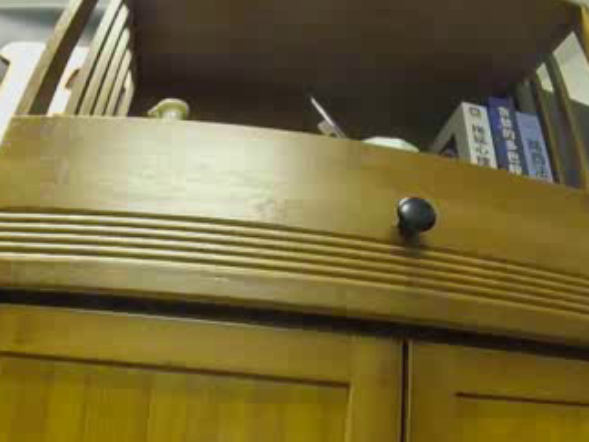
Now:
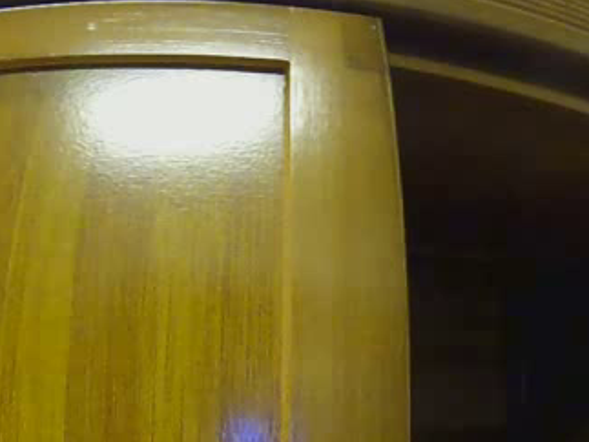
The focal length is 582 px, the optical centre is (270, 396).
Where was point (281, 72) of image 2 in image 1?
[344, 389]
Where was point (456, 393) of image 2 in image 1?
out of view
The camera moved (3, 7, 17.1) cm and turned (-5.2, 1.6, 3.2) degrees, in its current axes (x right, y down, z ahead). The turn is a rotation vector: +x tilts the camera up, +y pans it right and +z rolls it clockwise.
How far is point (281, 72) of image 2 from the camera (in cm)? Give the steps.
Match in image 1: (344, 389)
Lens distortion: too large to triangulate
Depth by eye ≈ 14.9 cm
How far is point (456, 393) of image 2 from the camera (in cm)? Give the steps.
Match in image 1: out of view, so can't triangulate
Depth by eye ≈ 54.3 cm
